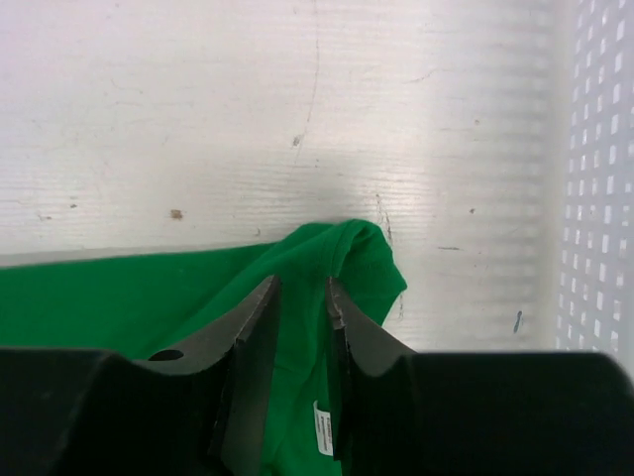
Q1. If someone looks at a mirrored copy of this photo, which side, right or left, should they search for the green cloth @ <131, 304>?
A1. Right

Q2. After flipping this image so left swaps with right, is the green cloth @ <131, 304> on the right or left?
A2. Right

